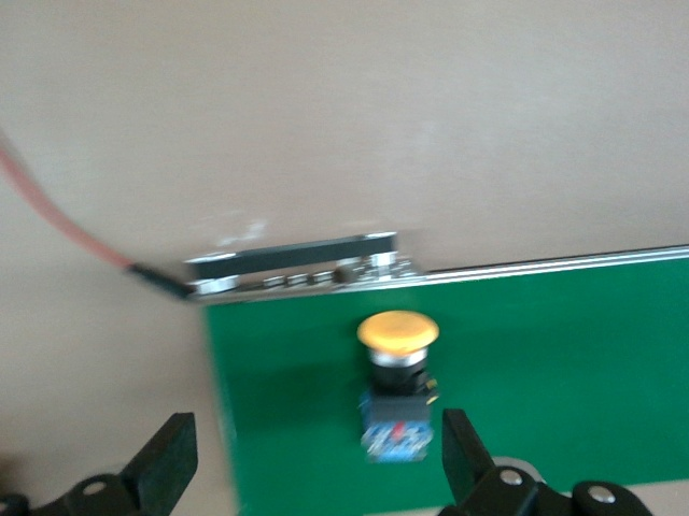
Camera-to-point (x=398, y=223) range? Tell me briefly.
About 0.302 metres.
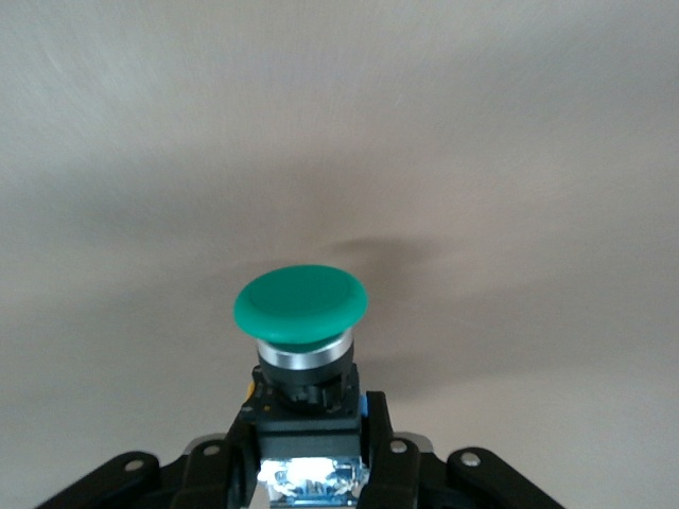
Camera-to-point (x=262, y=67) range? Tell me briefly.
About 0.135 metres.
